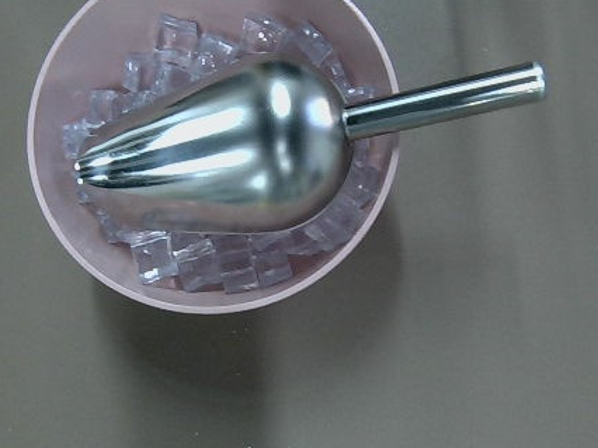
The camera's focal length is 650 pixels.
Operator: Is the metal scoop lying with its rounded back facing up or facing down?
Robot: Facing up
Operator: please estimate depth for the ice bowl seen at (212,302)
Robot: ~33.7 centimeters
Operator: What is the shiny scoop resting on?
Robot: The scoop is resting on the clear cubes in the pink container.
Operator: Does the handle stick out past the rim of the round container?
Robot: Yes, it does
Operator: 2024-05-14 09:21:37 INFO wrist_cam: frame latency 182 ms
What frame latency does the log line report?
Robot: 182 ms
